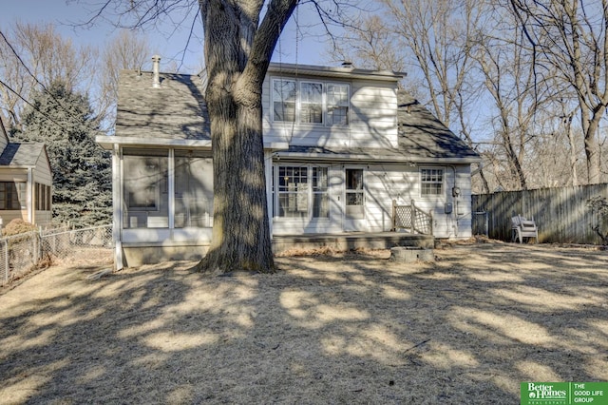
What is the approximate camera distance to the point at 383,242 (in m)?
11.5

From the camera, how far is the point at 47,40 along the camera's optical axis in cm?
2688

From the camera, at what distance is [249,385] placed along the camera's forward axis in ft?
11.3

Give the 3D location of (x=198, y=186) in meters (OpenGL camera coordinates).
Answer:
(-2.36, 0.35, -9.91)

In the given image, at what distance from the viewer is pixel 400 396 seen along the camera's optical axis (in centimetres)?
316

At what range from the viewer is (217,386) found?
3.44 m

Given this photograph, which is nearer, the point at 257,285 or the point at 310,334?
the point at 310,334

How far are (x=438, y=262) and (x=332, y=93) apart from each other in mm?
6355

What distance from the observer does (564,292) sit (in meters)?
6.05

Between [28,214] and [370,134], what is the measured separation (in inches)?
557

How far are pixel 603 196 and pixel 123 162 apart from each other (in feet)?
41.8

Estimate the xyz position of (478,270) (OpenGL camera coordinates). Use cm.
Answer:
(305, -119, -779)

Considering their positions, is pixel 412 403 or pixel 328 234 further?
pixel 328 234

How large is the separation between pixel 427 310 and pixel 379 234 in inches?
272

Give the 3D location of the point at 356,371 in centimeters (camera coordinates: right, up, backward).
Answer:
(43, -137, -361)

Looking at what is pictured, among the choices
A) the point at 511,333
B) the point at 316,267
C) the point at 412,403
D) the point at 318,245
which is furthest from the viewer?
the point at 318,245

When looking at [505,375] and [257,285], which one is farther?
[257,285]

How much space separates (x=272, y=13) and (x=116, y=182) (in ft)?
16.2

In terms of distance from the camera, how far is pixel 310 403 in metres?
3.11

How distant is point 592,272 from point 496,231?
9437 mm

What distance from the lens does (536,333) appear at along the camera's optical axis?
14.4 feet

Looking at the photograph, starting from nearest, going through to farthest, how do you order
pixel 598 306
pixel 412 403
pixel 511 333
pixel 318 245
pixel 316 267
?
pixel 412 403 → pixel 511 333 → pixel 598 306 → pixel 316 267 → pixel 318 245

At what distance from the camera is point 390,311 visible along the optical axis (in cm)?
515
